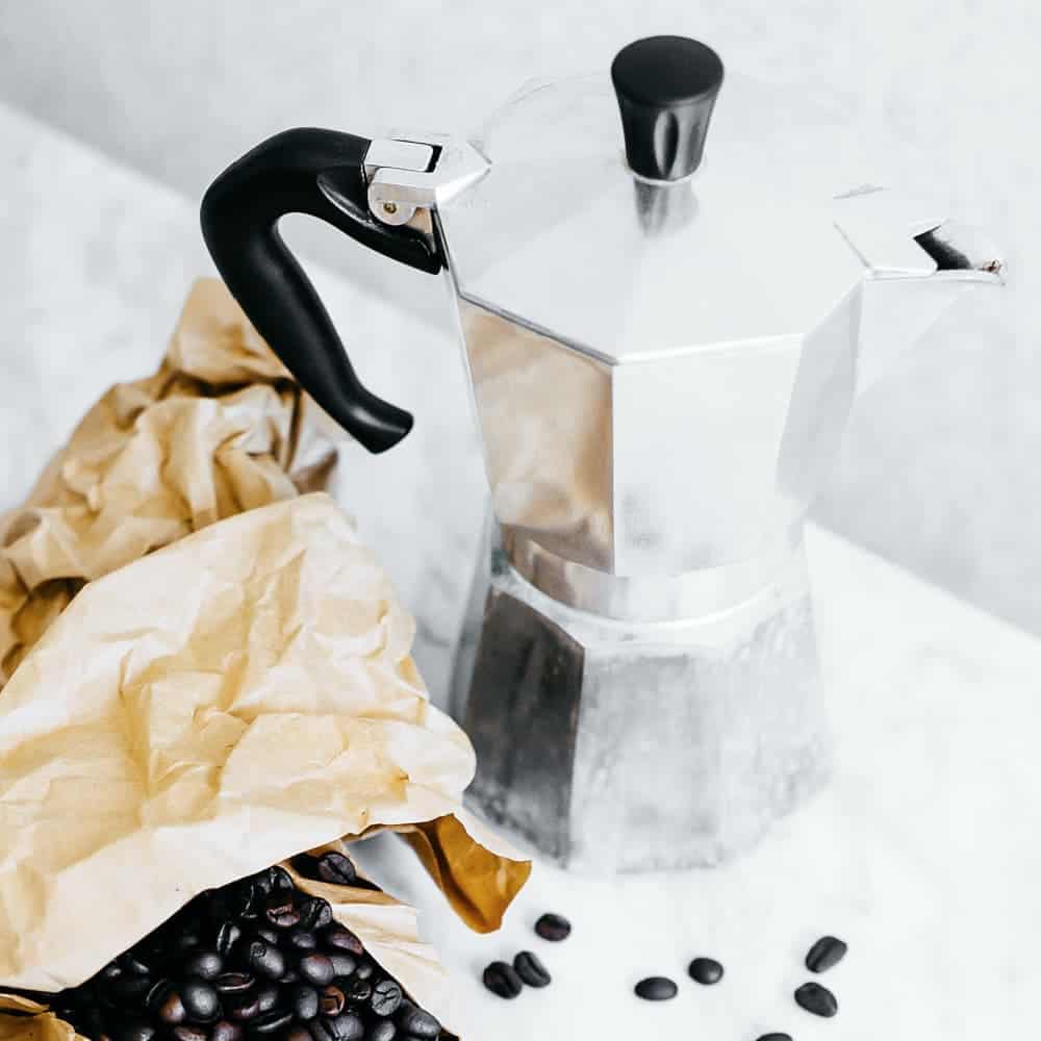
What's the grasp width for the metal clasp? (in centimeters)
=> about 1.6 centimetres
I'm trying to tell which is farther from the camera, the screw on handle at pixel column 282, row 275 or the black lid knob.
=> the screw on handle
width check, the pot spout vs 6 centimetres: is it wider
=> no
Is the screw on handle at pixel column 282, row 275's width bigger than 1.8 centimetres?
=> yes
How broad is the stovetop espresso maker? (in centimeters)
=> about 17.0 centimetres
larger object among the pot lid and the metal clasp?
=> the pot lid
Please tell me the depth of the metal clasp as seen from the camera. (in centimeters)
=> about 47.8 centimetres
